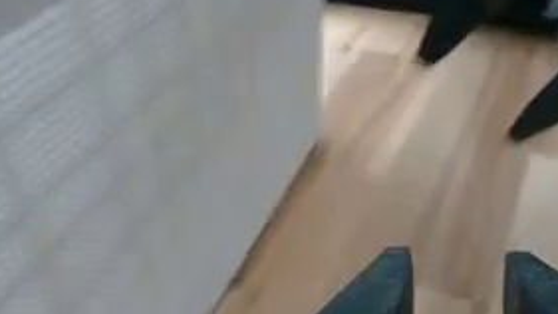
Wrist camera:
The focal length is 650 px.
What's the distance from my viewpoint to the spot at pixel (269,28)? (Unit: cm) Looks like 35.1 centimeters.
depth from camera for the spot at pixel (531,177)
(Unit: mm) I'd estimate 420 millimeters.
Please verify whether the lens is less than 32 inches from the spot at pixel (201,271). yes
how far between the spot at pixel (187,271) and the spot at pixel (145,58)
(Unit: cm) Roughly 11.4 centimeters in a straight line.
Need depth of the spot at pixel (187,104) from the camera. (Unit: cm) Depth: 29.0 centimeters.
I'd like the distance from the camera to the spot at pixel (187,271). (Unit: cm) Around 32.3 centimeters.
